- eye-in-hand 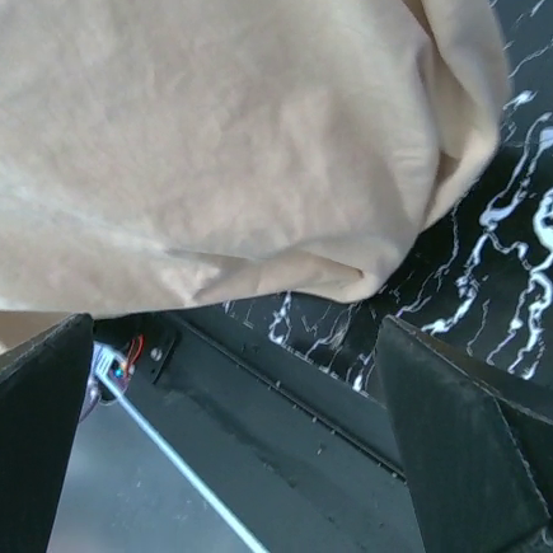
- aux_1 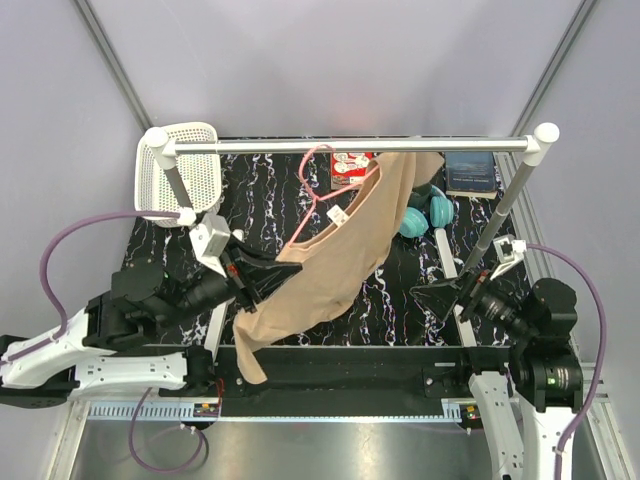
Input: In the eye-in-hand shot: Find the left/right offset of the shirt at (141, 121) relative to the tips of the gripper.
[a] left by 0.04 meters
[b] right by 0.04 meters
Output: a
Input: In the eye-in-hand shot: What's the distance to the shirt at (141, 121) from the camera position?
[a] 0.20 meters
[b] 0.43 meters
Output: a
